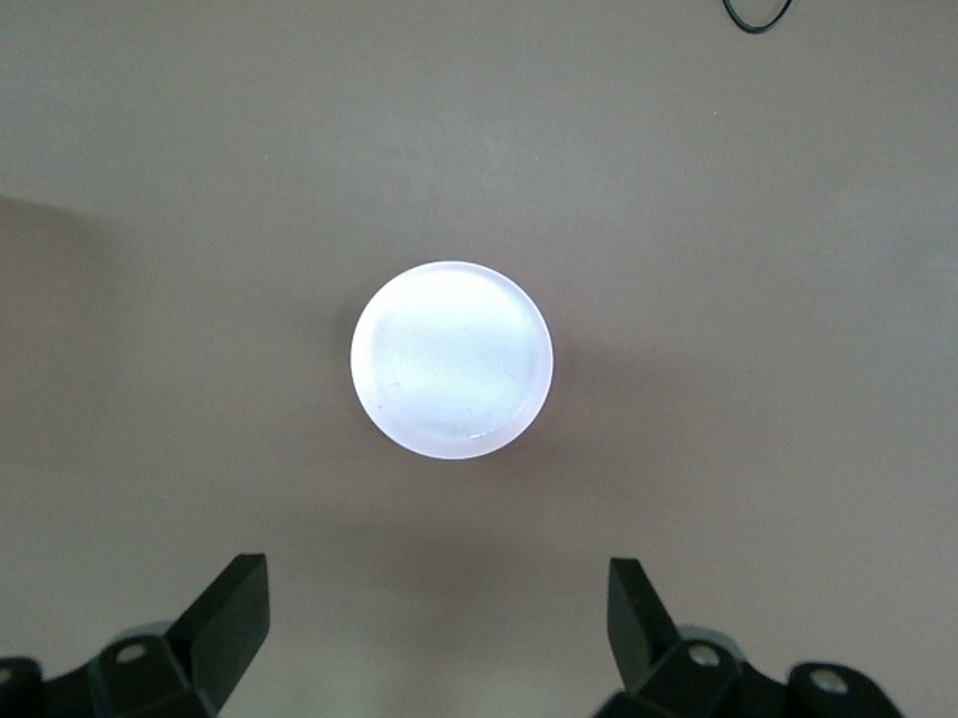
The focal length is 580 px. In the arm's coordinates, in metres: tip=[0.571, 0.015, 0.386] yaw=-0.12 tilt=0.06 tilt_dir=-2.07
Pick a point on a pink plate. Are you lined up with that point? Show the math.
Pink plate: pixel (451, 361)
Spot straight below the gripper: (476, 354)
Error right in the image ≈ -0.024 m
Error up in the image ≈ -0.007 m
Image right, in the arm's axes = (cos(yaw), sin(yaw)) = (cos(-0.12), sin(-0.12)) = (0.993, -0.120)
Image up, in the arm's axes = (-sin(yaw), cos(yaw)) = (0.120, 0.993)
Move = error right * image right + error up * image up = -0.024 * (0.993, -0.120) + (-0.007) * (0.120, 0.993) = (-0.025, -0.004) m
Target = tip + move = (0.571, 0.015) + (-0.025, -0.004) = (0.546, 0.011) m
Distance to move = sqrt((-0.025)^2 + (-0.004)^2) = 0.025 m
Lined up (within 0.02 m)? 0.025 >= 0.02, so no
